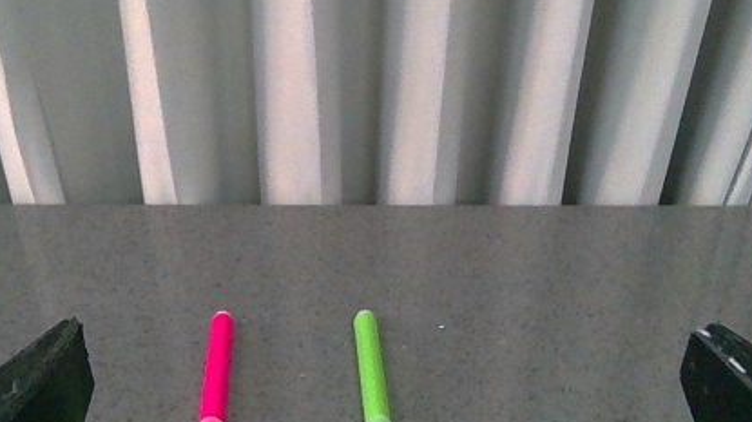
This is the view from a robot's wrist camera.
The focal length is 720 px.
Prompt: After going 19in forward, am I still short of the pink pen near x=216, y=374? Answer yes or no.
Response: No.

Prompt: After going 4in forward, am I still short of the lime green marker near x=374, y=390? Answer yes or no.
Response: Yes.

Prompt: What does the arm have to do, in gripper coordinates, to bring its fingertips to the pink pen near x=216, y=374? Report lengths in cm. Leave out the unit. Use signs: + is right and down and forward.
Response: (-7.2, 26.5, 26.0)

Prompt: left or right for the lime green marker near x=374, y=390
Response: right

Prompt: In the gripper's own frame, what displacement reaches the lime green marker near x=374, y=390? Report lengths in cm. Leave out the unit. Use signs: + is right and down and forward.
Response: (2.7, 26.5, 24.6)

